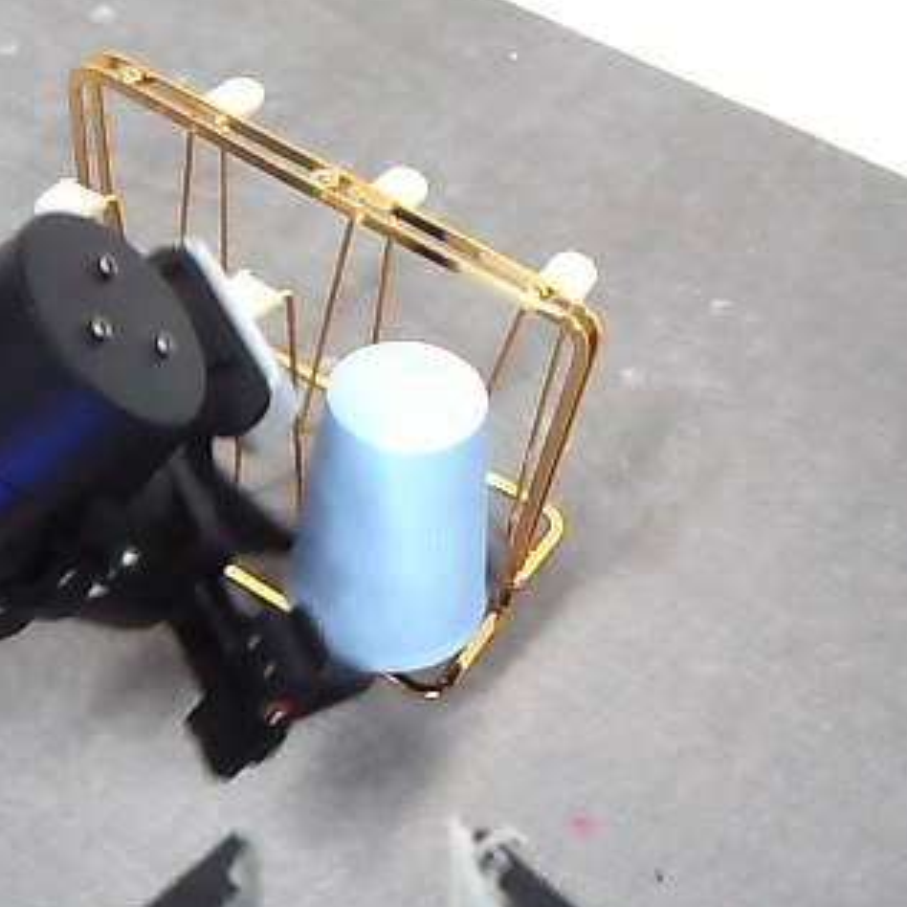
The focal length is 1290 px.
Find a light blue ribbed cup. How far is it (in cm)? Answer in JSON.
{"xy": [391, 549], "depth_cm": 45.7}
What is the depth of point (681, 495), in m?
0.63
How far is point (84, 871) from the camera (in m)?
0.48
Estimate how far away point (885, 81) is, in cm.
77.8
